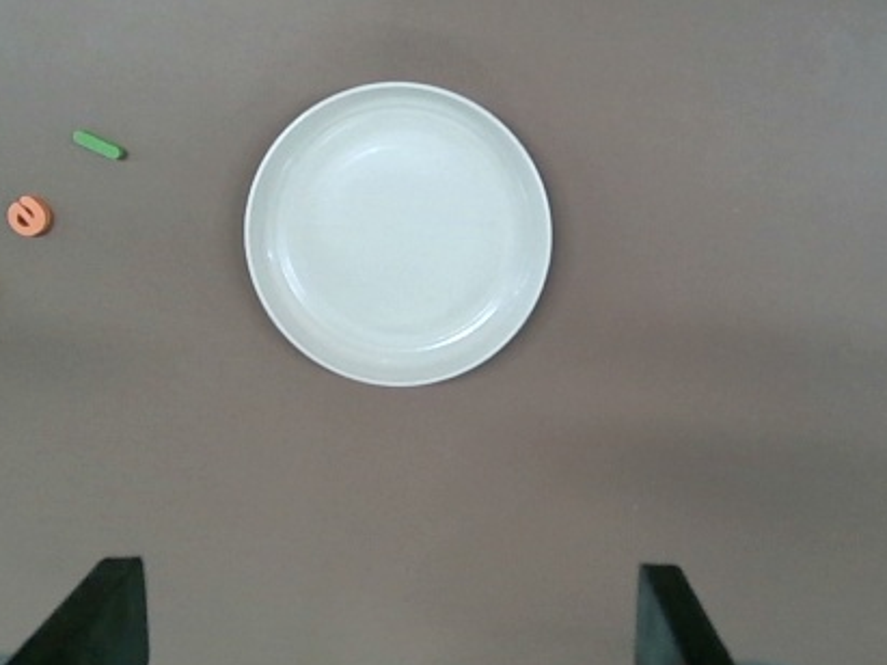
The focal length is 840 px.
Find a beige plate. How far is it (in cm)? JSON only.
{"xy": [400, 234], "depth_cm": 56.0}
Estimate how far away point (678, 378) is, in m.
0.579
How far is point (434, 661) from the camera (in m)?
0.621
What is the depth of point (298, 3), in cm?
53.7
